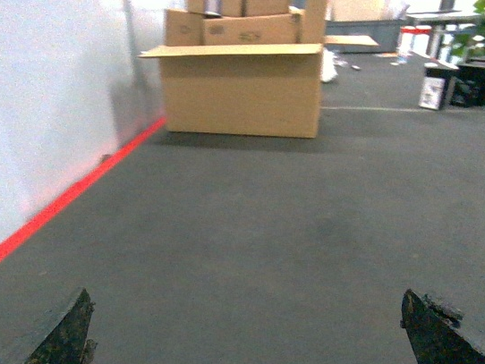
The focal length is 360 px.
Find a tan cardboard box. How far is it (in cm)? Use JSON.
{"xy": [184, 26], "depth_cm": 100.8}
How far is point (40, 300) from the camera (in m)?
0.507
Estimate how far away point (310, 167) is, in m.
0.859
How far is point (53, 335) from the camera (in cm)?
7.9
